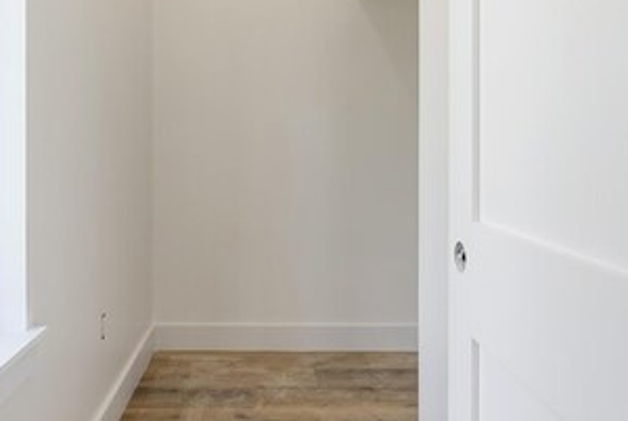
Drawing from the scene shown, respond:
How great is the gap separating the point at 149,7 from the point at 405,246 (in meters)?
1.84

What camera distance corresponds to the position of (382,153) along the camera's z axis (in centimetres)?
335

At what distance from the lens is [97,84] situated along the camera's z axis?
207cm

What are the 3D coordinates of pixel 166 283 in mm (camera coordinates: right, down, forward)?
(-798, 380, 3326)

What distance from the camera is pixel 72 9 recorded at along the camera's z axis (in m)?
1.73

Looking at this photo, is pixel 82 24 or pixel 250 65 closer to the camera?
pixel 82 24

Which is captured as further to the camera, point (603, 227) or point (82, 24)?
point (82, 24)

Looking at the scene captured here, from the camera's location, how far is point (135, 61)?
273cm

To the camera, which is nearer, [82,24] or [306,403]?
[82,24]

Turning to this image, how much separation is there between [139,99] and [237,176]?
70cm

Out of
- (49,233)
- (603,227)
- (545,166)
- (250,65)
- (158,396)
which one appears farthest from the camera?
(250,65)

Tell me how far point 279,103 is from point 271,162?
0.32 metres

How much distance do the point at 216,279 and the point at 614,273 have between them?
2805 mm

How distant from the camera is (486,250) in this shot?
1047mm

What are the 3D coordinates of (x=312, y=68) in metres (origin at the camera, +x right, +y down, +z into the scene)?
(-0.01, -0.77, 3.27)

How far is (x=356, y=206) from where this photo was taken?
338 centimetres

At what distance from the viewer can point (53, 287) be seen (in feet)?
5.38

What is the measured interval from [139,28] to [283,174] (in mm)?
1074

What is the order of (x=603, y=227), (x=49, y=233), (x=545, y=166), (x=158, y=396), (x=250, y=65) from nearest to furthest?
(x=603, y=227), (x=545, y=166), (x=49, y=233), (x=158, y=396), (x=250, y=65)

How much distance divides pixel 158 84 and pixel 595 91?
9.10ft

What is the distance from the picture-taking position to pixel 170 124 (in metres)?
3.23

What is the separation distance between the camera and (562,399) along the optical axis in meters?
0.81

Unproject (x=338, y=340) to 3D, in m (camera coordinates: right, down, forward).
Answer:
(0.11, 0.66, 3.42)
